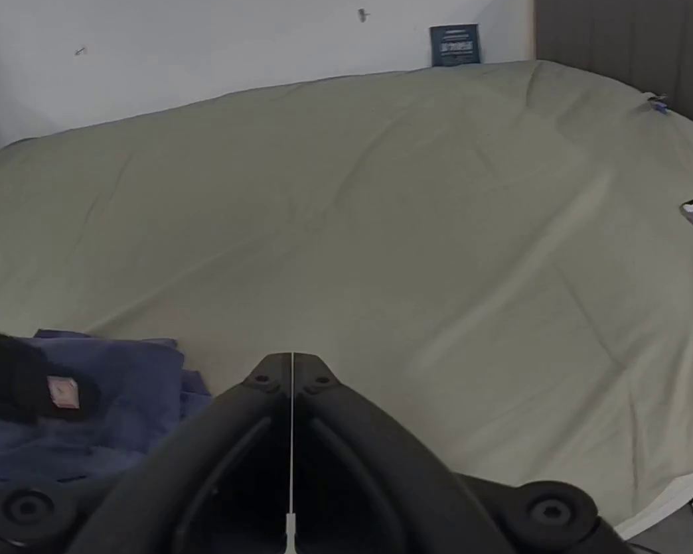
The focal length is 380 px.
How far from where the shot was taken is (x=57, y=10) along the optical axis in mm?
774

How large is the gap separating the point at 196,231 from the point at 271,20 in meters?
0.872

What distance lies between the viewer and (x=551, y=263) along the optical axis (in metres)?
0.360

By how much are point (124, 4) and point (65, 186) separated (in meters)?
0.721

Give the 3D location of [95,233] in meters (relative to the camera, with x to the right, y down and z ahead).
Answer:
(-0.366, -0.048, 0.468)

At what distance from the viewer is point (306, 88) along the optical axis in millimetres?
923

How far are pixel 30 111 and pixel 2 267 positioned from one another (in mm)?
1080

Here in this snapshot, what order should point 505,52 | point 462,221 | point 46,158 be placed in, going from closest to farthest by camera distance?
point 462,221 → point 46,158 → point 505,52

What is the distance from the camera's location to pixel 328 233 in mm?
432

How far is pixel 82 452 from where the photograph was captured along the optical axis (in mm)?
223

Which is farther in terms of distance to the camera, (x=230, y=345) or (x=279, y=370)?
(x=230, y=345)

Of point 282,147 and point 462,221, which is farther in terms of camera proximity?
point 282,147

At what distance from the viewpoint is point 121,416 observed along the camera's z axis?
24.7 centimetres

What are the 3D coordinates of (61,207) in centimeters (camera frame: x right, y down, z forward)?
(-50.8, -10.0, 53.7)

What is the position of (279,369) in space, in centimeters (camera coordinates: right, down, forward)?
(-1.8, 2.6, 10.2)

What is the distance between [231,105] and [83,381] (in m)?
0.855

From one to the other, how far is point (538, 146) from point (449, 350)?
0.403 m

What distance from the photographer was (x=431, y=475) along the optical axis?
0.205 feet

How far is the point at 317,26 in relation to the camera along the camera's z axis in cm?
97.9

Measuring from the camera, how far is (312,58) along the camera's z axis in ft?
3.426

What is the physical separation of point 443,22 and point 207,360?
120.7 centimetres

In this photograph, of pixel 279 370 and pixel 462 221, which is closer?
pixel 279 370

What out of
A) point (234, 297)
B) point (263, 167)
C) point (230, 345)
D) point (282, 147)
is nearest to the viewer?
point (230, 345)
